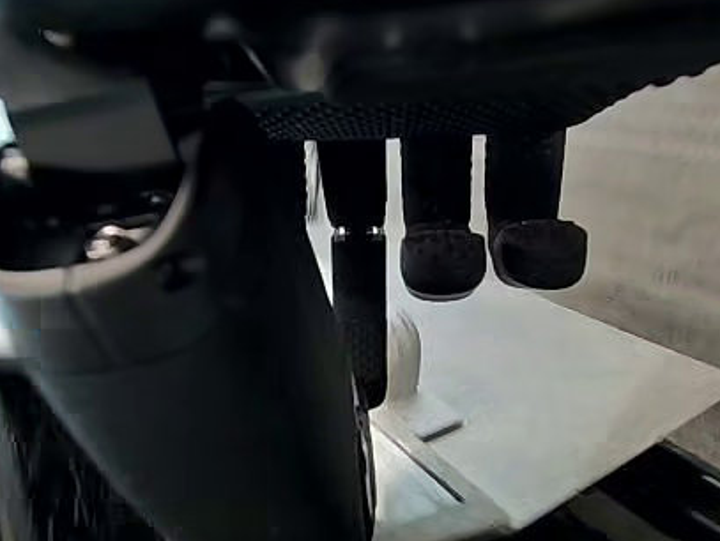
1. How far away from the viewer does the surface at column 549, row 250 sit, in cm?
13.0 centimetres
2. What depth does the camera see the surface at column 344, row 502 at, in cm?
8.2 centimetres
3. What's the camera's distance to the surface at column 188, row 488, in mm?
65 millimetres
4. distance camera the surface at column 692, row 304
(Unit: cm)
59.3 centimetres
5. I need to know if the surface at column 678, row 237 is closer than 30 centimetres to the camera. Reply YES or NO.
NO
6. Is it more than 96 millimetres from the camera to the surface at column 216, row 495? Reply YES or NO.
NO
